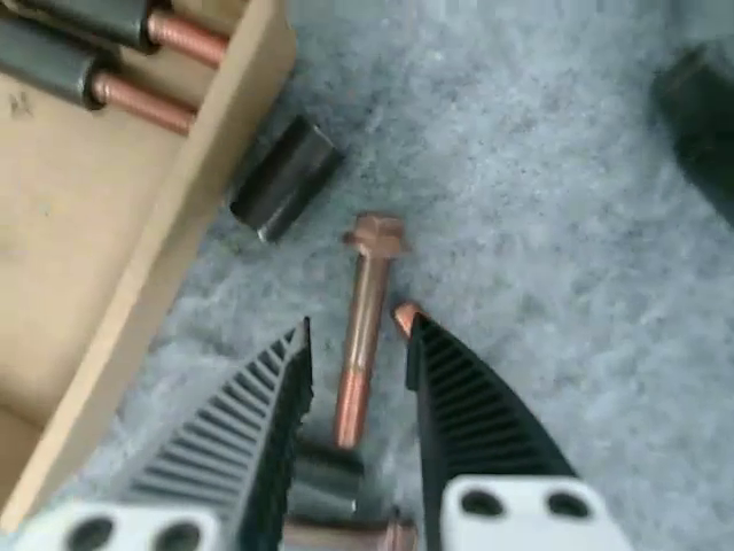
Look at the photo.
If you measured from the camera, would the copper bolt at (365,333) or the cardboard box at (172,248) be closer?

the cardboard box

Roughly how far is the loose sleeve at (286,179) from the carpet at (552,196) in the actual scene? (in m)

approximately 0.082 meters

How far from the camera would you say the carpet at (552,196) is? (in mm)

approximately 161 millimeters

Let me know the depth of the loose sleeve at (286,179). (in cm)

approximately 15.1 centimeters

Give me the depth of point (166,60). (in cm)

approximately 16.4 centimeters

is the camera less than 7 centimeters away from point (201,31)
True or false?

false

